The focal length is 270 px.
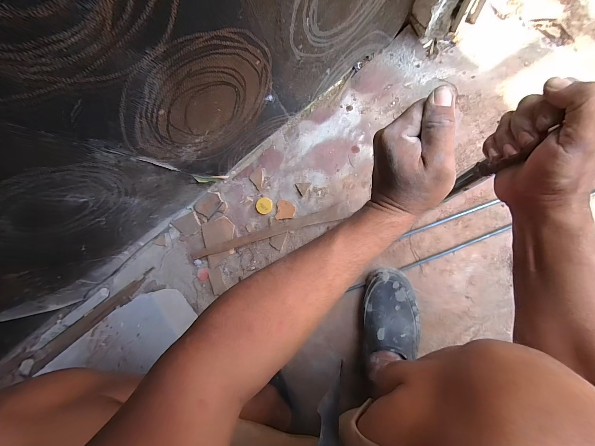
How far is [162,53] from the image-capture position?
0.307m

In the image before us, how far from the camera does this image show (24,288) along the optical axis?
568 millimetres

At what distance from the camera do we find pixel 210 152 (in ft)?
1.767

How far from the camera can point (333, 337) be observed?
598mm

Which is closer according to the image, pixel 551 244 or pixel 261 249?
pixel 551 244

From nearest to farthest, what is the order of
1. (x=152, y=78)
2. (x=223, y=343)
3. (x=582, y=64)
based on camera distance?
(x=223, y=343) → (x=152, y=78) → (x=582, y=64)

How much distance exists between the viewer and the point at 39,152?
0.323 metres

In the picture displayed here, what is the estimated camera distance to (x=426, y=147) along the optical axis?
0.806ft

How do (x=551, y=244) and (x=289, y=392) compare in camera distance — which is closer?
(x=551, y=244)

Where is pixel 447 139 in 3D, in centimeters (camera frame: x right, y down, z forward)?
(13.3, -7.4, 23.6)

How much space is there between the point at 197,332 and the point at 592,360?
0.359m

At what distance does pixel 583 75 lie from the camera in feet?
1.658

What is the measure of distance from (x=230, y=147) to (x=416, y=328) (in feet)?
1.747

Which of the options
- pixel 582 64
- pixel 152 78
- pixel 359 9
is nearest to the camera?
pixel 152 78

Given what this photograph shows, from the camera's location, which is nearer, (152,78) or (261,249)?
(152,78)

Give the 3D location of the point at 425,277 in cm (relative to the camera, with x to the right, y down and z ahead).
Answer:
(26.9, 11.4, 55.7)

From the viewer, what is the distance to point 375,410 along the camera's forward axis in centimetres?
21.8

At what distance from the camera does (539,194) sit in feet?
0.857

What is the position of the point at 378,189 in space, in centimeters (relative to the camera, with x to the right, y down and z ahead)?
(9.0, -3.6, 29.5)

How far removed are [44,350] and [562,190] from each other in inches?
47.21

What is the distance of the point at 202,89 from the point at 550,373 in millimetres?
462

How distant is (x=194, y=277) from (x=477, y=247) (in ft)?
2.158

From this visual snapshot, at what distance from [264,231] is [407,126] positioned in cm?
44.6
